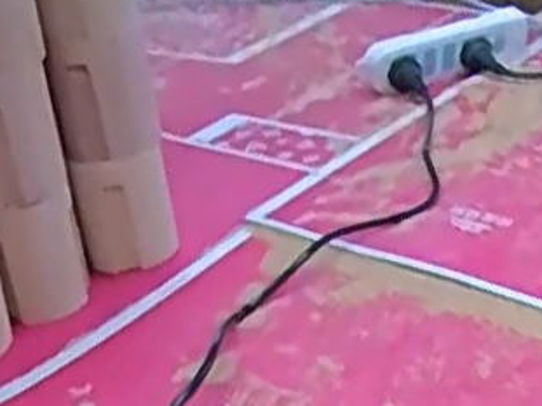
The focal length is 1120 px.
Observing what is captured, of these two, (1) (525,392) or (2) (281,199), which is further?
(2) (281,199)

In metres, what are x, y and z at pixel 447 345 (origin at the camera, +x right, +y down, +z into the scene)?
(0.125, 0.102, 0.788)

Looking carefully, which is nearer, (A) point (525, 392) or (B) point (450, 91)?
(A) point (525, 392)

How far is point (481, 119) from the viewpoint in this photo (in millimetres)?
1145

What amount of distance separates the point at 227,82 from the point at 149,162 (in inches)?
16.66

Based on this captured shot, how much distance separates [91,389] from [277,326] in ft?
0.481

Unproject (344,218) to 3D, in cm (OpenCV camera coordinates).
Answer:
(6.4, 1.4, 98.2)

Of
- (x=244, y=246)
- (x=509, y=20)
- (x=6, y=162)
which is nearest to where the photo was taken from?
(x=6, y=162)

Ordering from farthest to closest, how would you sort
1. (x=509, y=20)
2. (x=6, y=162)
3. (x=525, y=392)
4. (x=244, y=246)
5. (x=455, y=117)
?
1. (x=509, y=20)
2. (x=455, y=117)
3. (x=244, y=246)
4. (x=6, y=162)
5. (x=525, y=392)

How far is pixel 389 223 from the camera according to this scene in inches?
37.55

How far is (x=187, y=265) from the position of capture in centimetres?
94.4

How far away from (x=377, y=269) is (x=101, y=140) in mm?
249

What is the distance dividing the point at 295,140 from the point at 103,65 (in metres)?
0.327

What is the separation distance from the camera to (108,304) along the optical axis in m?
0.904

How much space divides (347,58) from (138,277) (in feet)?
1.825

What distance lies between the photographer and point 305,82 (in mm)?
1325

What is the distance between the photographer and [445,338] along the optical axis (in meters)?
0.797

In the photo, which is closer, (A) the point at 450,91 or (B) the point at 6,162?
(B) the point at 6,162

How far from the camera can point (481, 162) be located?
3.427ft

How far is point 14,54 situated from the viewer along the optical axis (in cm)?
84.6

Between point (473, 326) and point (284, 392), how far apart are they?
15.3 cm

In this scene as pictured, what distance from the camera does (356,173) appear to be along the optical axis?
3.435ft

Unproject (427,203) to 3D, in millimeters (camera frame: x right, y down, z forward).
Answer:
(138, 0, 979)
